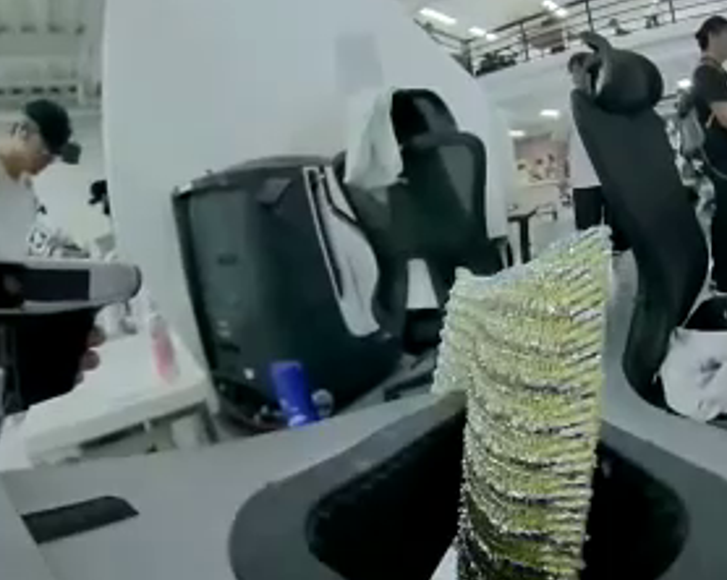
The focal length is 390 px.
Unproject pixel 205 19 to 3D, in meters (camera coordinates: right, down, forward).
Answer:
(-0.933, -1.346, 1.852)

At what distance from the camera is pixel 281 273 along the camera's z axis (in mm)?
1596

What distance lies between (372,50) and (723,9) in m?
4.86

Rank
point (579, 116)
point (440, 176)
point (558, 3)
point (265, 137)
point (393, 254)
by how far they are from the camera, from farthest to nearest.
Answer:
point (558, 3) > point (265, 137) > point (393, 254) > point (440, 176) > point (579, 116)

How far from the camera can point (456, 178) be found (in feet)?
3.64

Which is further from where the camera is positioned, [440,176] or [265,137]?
[265,137]

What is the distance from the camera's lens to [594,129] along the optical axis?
1.824 feet

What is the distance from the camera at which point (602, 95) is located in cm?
57.2

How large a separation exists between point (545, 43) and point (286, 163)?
18.841 feet

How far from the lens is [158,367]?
105.1cm

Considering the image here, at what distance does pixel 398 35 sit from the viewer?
3.15 metres

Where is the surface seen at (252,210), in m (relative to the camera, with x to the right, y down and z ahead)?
(-0.420, -0.283, 1.512)

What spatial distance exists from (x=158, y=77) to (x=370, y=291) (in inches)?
55.07

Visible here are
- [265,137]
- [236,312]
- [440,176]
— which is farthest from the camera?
[265,137]

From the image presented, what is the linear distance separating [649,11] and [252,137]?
5.60 meters

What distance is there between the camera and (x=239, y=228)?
1.53 m

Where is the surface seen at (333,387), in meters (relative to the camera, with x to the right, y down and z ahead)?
(-0.134, 0.413, 1.758)

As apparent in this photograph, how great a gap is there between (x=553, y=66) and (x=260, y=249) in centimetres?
550.5

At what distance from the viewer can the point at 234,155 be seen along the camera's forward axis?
1.99m

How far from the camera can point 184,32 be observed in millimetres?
1768

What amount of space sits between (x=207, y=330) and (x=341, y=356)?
601 millimetres

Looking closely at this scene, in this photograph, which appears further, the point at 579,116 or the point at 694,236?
the point at 694,236

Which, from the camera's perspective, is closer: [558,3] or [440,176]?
[440,176]
